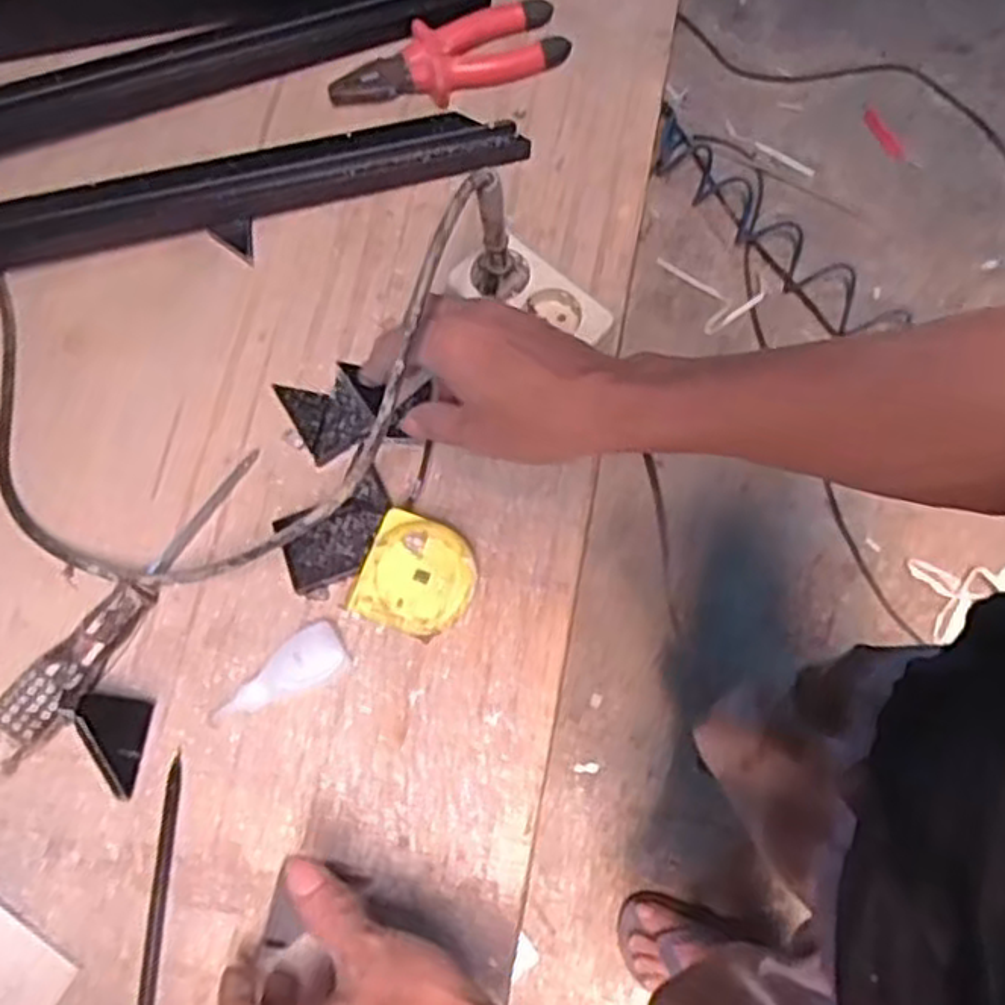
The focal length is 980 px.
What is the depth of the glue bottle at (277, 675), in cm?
57.2
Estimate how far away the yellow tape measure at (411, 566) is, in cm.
58.0
